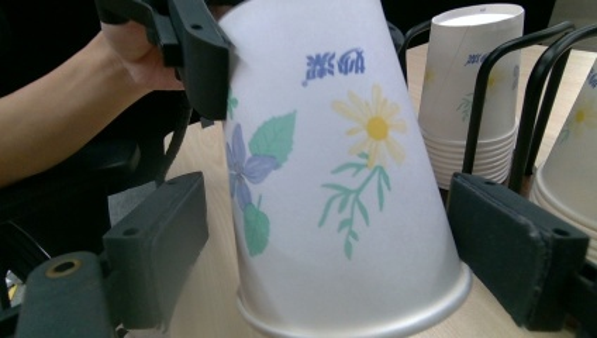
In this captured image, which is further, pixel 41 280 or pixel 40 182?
pixel 40 182

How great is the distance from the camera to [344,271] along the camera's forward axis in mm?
70

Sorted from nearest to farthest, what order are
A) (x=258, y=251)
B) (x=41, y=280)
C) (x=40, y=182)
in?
(x=41, y=280)
(x=258, y=251)
(x=40, y=182)

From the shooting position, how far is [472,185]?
0.09m

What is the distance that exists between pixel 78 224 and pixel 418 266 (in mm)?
427

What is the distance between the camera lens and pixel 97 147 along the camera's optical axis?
389 mm

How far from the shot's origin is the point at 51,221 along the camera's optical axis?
14.05 inches

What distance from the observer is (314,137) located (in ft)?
0.23

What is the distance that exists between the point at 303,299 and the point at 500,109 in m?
0.20

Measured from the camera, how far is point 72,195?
13.66 inches

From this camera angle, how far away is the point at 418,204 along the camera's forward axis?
0.08 metres

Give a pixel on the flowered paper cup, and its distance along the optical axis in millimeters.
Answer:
(338, 175), 70 millimeters

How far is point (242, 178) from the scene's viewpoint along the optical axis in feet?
0.25

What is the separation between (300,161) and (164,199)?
3.8 cm

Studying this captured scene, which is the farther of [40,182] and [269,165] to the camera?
[40,182]

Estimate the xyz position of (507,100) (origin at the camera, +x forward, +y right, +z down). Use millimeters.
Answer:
(204, 141, -46)

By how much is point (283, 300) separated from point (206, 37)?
6.6 cm

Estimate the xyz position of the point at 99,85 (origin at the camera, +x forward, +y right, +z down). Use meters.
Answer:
(0.253, -0.165, -0.069)
